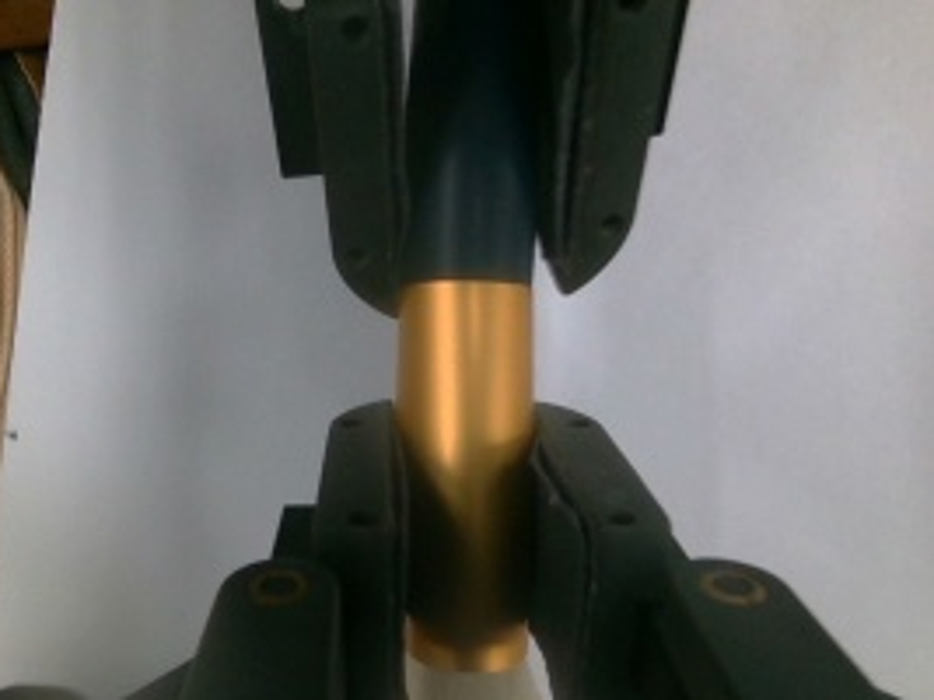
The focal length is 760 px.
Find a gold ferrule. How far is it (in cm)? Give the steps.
Pixel: (467, 411)
Endpoints: (465, 281), (465, 670)
Span in the image = 670 - 281 = 389 px
Actual span ≈ 4.1 cm
Depth = focal length × actual span / span in the image = 760 × 4.1 / 389 = 8.0 cm
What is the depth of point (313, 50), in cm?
6.7
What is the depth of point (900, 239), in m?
0.149
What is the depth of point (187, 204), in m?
0.167
